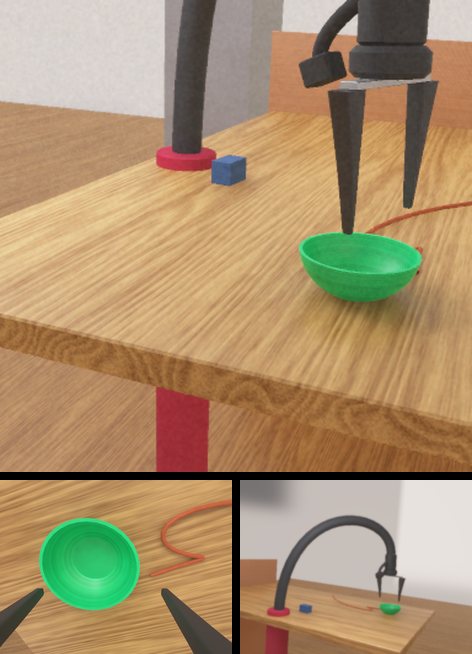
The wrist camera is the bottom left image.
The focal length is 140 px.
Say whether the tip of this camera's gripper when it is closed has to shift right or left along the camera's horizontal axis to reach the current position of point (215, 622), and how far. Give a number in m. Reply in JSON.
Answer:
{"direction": "right", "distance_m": 0.170}

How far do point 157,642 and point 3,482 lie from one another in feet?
0.995

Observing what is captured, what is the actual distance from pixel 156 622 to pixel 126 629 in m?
0.051

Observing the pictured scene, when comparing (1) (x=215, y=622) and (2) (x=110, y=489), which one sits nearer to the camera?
(2) (x=110, y=489)

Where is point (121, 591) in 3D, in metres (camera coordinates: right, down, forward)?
(0.006, 0.029, 0.166)

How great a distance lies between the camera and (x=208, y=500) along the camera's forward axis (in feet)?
0.496

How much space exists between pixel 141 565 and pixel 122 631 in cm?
11.9

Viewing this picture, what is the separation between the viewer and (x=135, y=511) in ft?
0.511

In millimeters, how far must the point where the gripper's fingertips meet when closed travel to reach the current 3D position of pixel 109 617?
110

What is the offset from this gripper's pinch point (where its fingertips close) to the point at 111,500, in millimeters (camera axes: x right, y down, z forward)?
(7, -94, 29)

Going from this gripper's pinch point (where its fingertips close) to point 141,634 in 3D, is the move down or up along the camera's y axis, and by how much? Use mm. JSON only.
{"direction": "down", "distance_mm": 90}

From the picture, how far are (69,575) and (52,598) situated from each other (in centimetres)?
5.7

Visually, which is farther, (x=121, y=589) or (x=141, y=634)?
(x=141, y=634)

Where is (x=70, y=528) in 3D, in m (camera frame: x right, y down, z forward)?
(-0.046, -0.039, 0.138)

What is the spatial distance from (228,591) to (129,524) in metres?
0.171

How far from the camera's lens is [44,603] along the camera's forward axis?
20.6 centimetres

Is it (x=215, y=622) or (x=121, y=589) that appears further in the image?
(x=215, y=622)

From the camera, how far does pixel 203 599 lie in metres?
0.203

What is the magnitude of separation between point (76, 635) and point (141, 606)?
120mm

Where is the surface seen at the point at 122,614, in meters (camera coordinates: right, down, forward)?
(0.010, 0.074, 0.214)

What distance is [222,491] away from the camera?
0.486 feet

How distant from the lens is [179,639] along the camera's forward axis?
23.5 centimetres

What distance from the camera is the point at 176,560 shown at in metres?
0.179

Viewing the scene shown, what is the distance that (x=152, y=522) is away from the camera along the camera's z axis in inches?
6.30

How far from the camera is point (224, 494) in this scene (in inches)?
5.87
